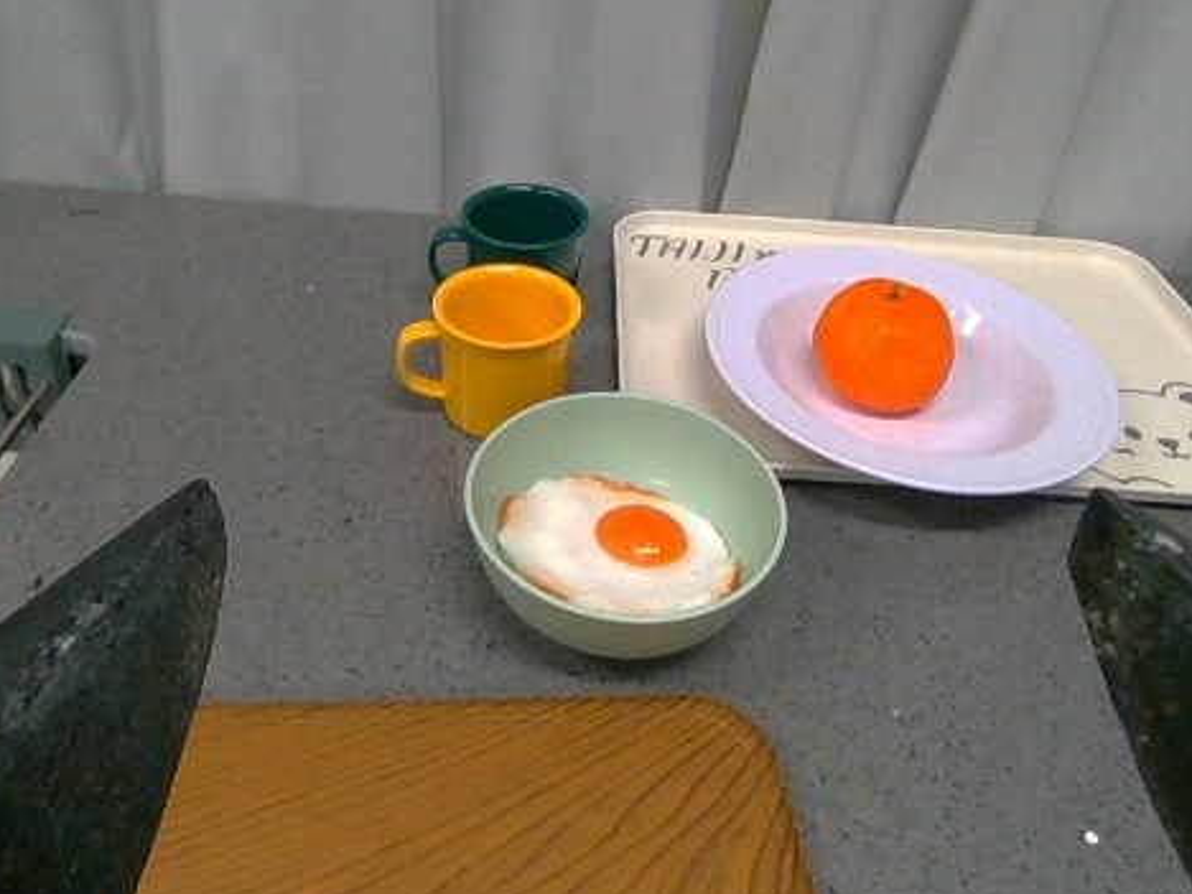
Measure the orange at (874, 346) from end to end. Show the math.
Physical span ≈ 7.3 cm
Opposite edges: (813, 346), (953, 346)
Span in pixels = 953 − 813 = 140 px
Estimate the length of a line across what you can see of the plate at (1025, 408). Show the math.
Physical span ≈ 22.6 cm
Opposite edges: (712, 303), (1113, 437)
Span in pixels = √((1113 − 712)² + (437 − 303)²) = 423 px
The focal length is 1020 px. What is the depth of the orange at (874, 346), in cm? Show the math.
Distance = focal length × physical span ÷ span in pixels = 1020 × 7.3 ÷ 140 = 53.2 cm
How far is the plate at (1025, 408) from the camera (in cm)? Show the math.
Distance = focal length × physical span ÷ span in pixels = 1020 × 22.6 ÷ 423 = 54.5 cm
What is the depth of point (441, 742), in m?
0.374
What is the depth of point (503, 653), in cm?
42.1
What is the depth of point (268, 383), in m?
0.568
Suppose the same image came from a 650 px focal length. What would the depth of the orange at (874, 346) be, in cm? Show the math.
Distance = focal length × physical span ÷ span in pixels = 650 × 7.3 ÷ 140 = 33.9 cm
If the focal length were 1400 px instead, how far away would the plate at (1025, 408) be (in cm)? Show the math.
Distance = focal length × physical span ÷ span in pixels = 1400 × 22.6 ÷ 423 = 74.8 cm
